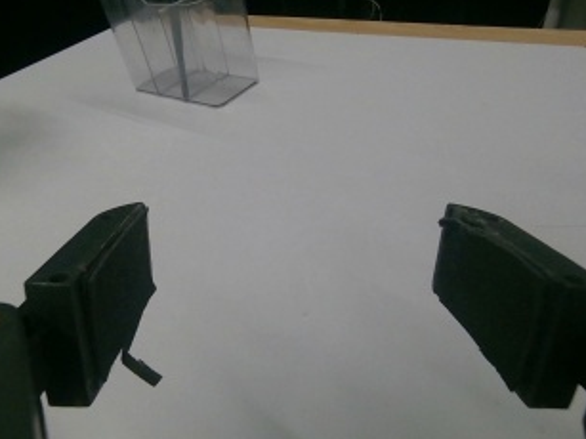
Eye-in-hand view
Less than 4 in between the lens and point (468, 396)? no
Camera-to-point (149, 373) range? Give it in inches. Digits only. 6.6
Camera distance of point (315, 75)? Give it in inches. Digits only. 14.9
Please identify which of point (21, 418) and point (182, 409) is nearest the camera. point (21, 418)
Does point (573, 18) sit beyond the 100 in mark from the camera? no
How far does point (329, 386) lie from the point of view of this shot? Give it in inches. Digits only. 6.3
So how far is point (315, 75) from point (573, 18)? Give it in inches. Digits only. 57.0
